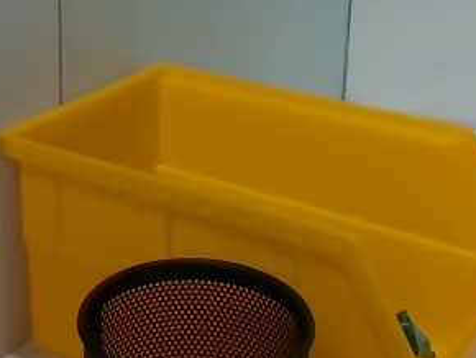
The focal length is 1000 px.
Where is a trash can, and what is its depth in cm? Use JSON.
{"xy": [196, 344], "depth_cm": 37.7}
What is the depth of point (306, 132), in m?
0.524
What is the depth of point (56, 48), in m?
0.495
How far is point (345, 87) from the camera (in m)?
0.871
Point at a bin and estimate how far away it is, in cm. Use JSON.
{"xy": [375, 209], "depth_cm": 51.1}
